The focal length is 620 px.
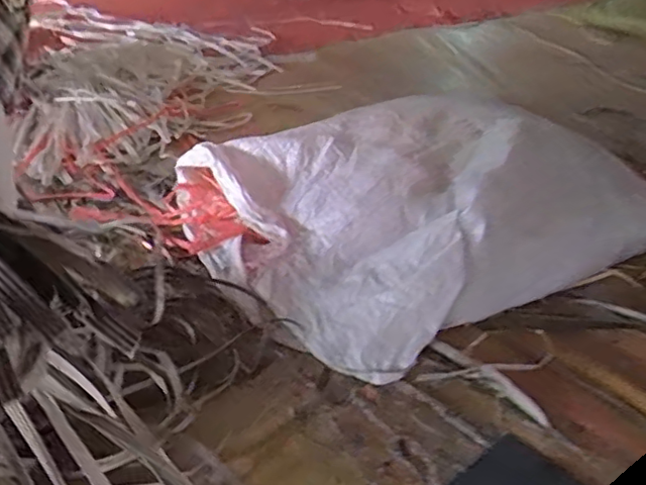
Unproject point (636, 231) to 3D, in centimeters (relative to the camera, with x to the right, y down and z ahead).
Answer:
(50.9, -1.7, 101.9)

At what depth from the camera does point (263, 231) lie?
1070 mm

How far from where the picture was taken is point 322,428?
0.81m

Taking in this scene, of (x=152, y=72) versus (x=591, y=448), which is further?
(x=152, y=72)

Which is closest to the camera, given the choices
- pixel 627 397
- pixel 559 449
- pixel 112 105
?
pixel 559 449

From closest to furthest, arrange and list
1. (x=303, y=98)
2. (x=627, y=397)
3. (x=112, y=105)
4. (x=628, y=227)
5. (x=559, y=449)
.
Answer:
(x=559, y=449), (x=627, y=397), (x=628, y=227), (x=112, y=105), (x=303, y=98)

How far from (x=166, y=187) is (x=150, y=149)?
20.3 cm

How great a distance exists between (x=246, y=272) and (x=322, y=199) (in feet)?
0.69

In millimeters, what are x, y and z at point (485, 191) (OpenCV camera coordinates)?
(270, -85, 1039)

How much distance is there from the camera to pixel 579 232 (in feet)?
3.39

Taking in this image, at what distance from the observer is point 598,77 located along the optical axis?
87.02 inches

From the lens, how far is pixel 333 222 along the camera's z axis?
3.482ft

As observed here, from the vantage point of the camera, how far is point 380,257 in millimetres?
993

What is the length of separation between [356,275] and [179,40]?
144.8cm

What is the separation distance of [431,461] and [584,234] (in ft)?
1.58

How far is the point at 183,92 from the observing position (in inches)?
66.55

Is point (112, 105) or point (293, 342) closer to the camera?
point (293, 342)

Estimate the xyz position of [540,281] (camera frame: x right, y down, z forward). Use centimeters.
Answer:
(36.5, 6.5, 104.9)

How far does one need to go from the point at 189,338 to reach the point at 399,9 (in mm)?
2116

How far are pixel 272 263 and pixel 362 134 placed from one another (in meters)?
0.37

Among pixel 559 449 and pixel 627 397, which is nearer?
pixel 559 449

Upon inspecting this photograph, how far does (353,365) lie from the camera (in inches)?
34.57

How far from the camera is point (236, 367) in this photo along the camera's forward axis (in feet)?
2.86
